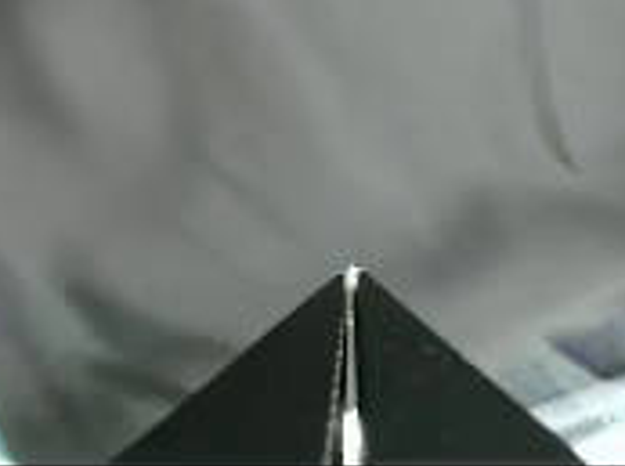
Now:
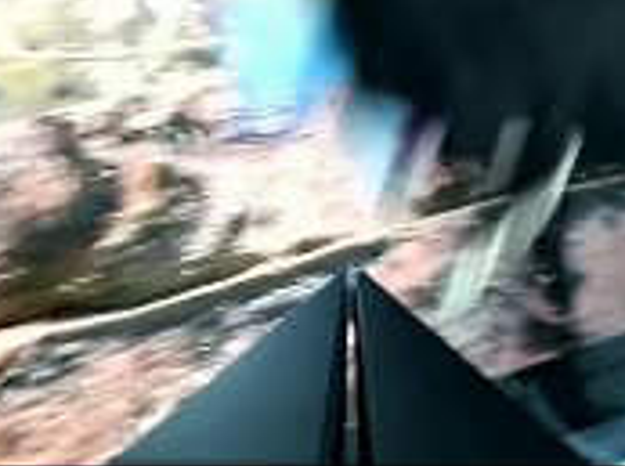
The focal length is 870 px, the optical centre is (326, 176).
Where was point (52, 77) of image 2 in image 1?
out of view
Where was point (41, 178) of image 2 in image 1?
out of view
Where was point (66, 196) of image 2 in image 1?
out of view
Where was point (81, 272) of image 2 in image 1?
out of view
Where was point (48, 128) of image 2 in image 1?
out of view
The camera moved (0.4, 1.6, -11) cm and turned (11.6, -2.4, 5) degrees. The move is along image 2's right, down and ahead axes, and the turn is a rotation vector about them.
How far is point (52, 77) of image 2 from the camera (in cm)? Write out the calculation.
Same point in image 1: out of view, so can't triangulate
Depth ≈ 33.3 cm
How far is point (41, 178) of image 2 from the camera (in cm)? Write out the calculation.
Same point in image 1: out of view, so can't triangulate
Depth ≈ 33.0 cm
